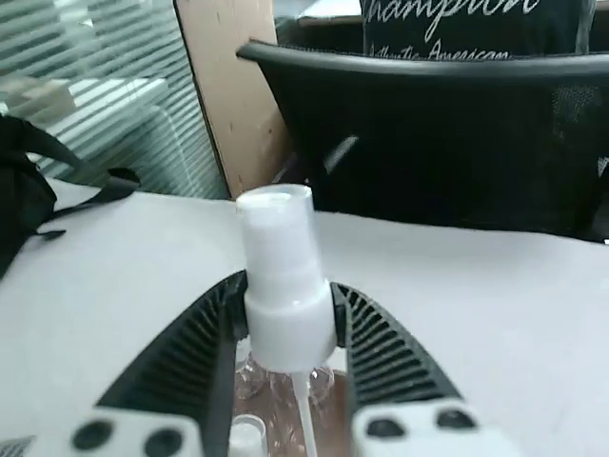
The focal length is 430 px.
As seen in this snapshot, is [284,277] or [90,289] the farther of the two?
[90,289]

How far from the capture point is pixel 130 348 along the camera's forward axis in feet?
1.44

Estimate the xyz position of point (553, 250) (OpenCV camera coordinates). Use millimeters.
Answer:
(274, 25, 485)

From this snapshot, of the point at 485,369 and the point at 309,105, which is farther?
the point at 309,105

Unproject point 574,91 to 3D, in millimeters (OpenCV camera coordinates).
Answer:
(249, -129, 406)

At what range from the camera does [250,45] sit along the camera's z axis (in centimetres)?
53.8

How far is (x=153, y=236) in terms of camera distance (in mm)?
595

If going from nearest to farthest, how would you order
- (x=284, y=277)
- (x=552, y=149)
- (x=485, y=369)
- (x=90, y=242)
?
(x=284, y=277) → (x=485, y=369) → (x=552, y=149) → (x=90, y=242)

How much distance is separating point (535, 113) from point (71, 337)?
54.6 cm

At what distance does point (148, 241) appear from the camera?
0.58 metres

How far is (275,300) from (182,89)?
3.536ft

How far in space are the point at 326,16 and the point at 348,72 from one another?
1251mm

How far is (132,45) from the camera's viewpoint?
3.171 ft

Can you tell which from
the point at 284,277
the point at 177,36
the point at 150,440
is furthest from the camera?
the point at 177,36

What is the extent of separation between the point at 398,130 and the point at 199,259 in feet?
0.99

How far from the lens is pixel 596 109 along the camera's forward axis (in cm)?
42.1

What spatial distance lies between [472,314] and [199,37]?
0.93 metres

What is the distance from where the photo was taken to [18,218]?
23.14 inches

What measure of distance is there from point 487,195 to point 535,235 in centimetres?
9.5

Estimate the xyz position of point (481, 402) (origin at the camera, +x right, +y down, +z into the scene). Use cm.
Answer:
(14.0, 14.2, 35.3)

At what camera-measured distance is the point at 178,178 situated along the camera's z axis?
3.804 feet

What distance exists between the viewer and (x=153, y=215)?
636 millimetres
